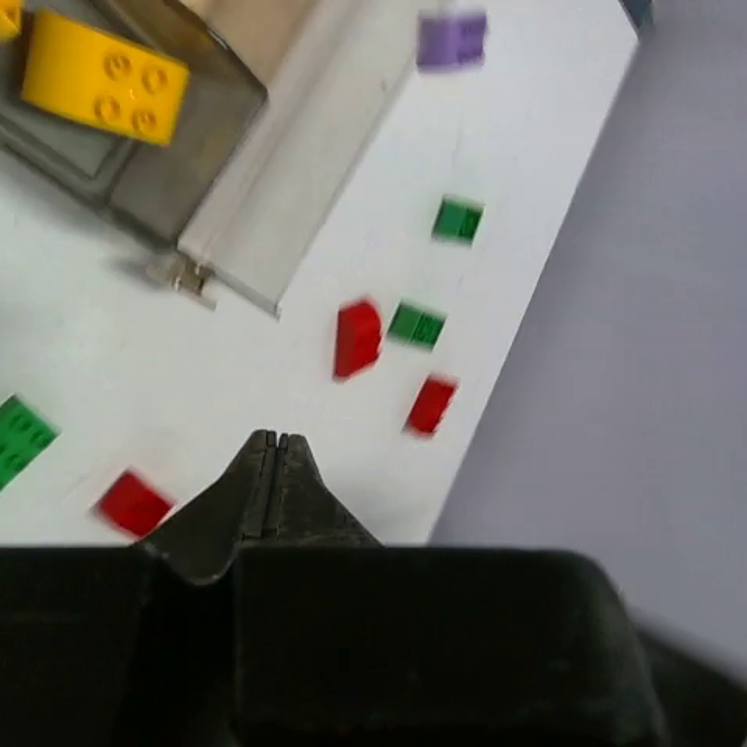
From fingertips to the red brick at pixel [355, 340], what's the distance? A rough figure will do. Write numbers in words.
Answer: three hundred twenty-three millimetres
